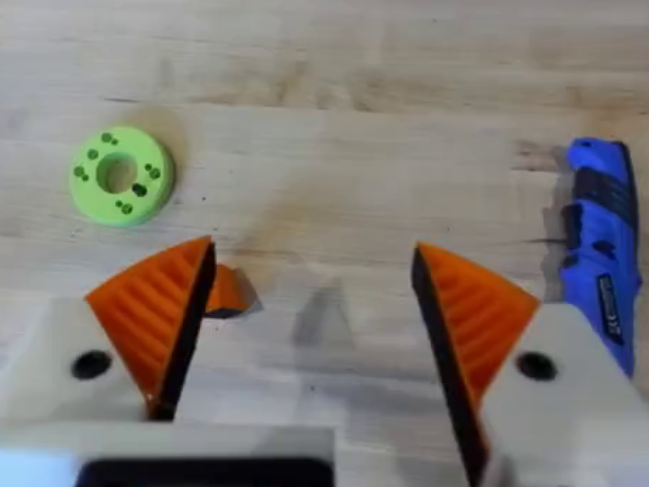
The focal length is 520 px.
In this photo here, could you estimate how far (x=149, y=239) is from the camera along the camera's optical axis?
0.455 metres

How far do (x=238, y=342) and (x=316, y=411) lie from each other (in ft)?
0.281

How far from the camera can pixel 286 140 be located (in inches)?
18.29

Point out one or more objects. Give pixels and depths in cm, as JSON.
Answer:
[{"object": "wooden worktop", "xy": [410, 73], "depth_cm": 46.9}, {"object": "blue screwdriver", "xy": [600, 256], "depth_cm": 39.4}]

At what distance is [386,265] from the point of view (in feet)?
1.447

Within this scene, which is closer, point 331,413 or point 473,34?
point 331,413

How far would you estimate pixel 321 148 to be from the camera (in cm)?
46.1

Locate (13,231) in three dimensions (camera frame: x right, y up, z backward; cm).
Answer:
(-28.7, 1.1, -46.3)

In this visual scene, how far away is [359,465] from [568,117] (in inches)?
13.47

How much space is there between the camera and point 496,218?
1.453 feet

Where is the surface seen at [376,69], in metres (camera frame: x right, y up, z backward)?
(0.047, 0.159, -0.471)

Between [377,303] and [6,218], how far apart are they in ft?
1.144

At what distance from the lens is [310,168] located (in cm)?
45.9

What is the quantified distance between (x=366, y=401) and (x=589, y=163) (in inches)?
10.21

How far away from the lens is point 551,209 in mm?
442

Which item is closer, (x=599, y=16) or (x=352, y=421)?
(x=352, y=421)

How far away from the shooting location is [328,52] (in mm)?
477
